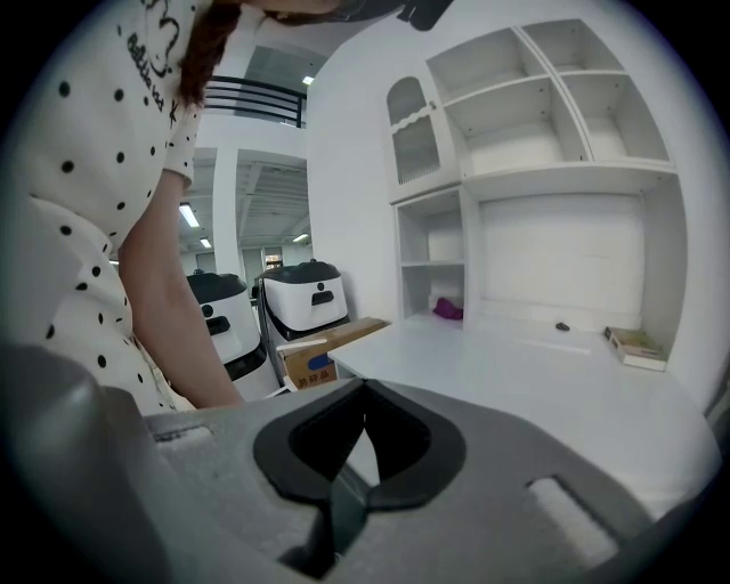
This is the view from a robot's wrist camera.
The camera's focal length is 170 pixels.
Question: what depth is the spot at pixel [354, 370] at
[cm]
Answer: Approx. 42.2 centimeters

Question: I need to know: is the spot at pixel [348, 222] nearer the camera than the spot at pixel [386, 373] is? True or false?
Answer: False

Question: I wonder if the spot at pixel [319, 213] is further away from the camera than the spot at pixel [420, 165]. True or false?
Answer: True

Question: the depth at the spot at pixel [395, 202] in cm?
Answer: Approx. 63.2 centimeters

Question: How much distance separates the camera from the spot at pixel [240, 204] in cm?
Answer: Approx. 256.3 centimeters

Question: Distance between the spot at pixel [354, 370] and the spot at pixel [348, 222] please
[cm]
Answer: Approx. 112.4 centimeters

